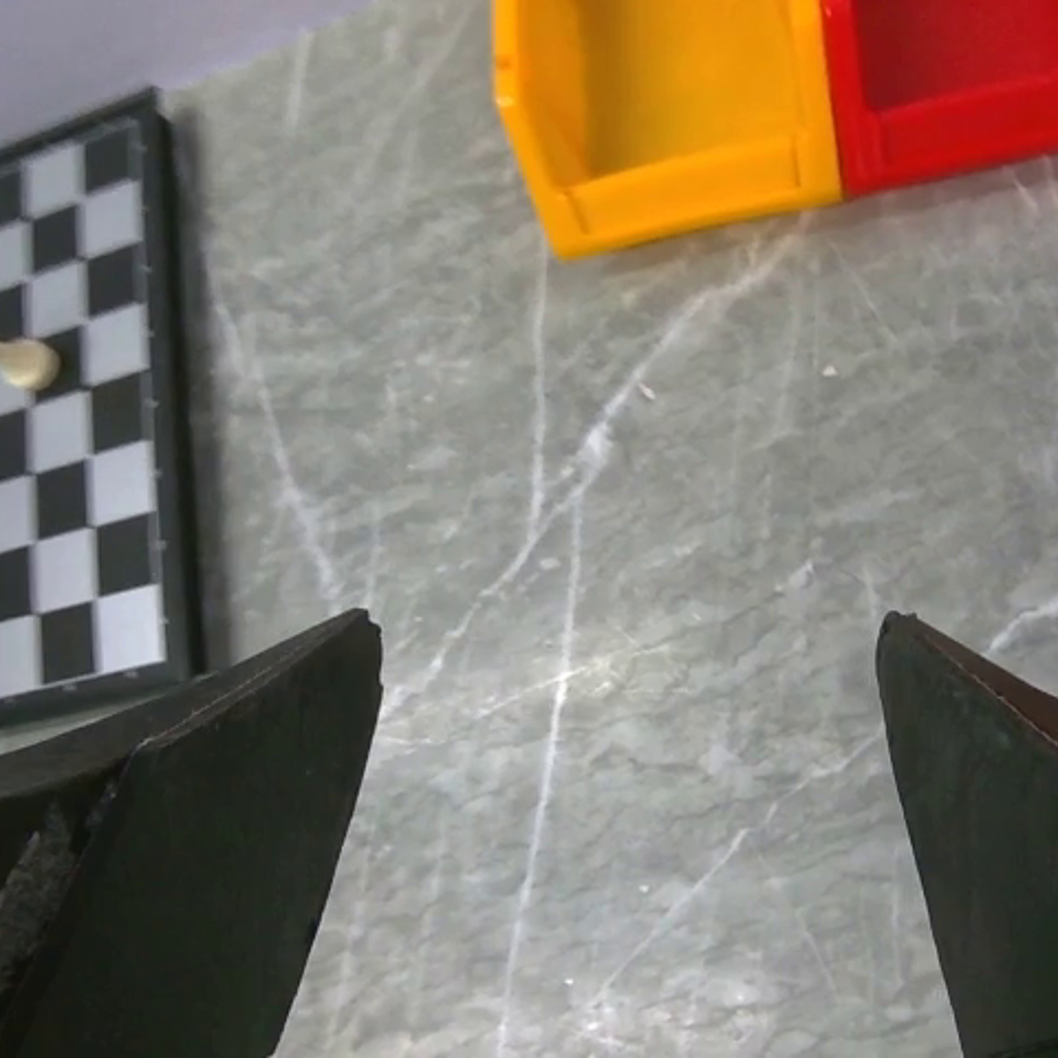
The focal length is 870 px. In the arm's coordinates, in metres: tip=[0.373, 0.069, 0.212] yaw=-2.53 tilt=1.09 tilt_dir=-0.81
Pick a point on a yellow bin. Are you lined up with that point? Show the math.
Yellow bin: at (664, 111)
Where the gripper would land if it went straight down: (796, 666)
Offset right in the picture ≈ -0.051 m
Offset up in the picture ≈ 0.247 m
Picture right, in the arm's axes = (cos(yaw), sin(yaw)) = (cos(-2.53), sin(-2.53)) = (-0.819, -0.574)
Picture up, in the arm's axes = (-sin(yaw), cos(yaw)) = (0.574, -0.819)
Move = offset right · picture right + offset up · picture up = -0.051 · (-0.819, -0.574) + 0.247 · (0.574, -0.819) = (0.184, -0.173) m
New position = tip + move = (0.373, 0.069) + (0.184, -0.173) = (0.557, -0.104) m
Length of the move = √(0.184² + (-0.173)²) = 0.253 m
Lined up (within 0.02 m)? 0.253 ≥ 0.02, so no
